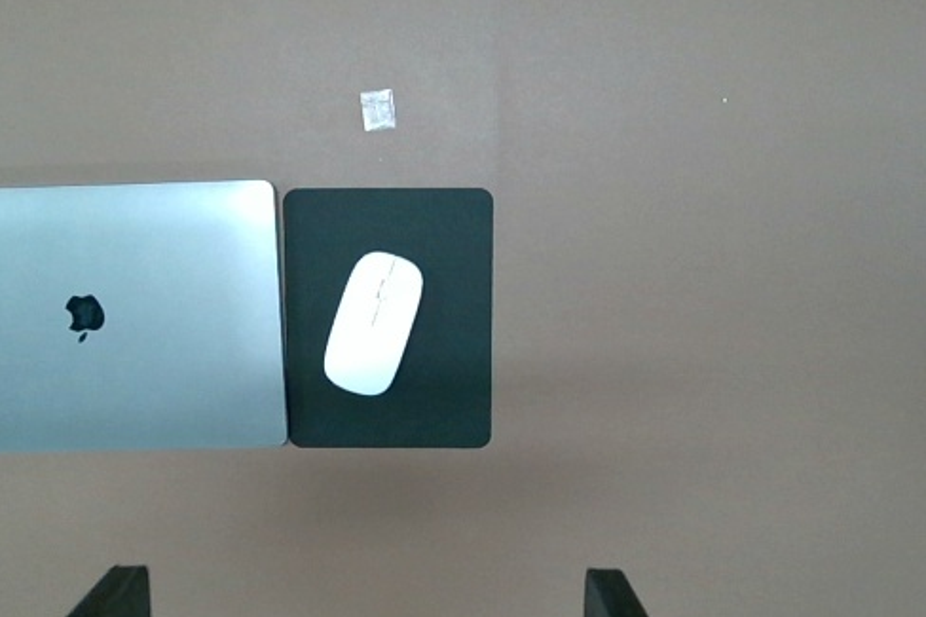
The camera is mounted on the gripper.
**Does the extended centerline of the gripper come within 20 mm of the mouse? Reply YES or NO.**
NO.

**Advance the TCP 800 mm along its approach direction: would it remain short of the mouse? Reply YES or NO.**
NO.

